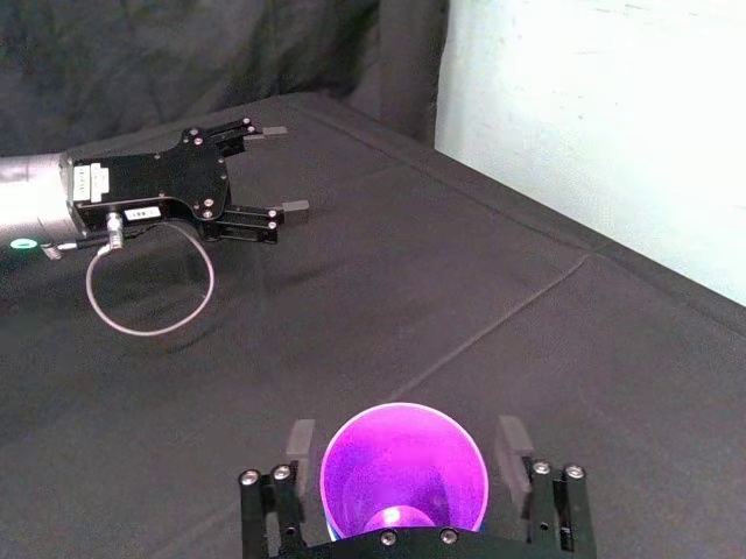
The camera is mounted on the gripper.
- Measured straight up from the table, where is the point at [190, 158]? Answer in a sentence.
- It's 13.2 cm up.
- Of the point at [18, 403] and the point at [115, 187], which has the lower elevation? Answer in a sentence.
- The point at [18, 403] is lower.
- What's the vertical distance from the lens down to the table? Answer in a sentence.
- It's 27.9 cm up.
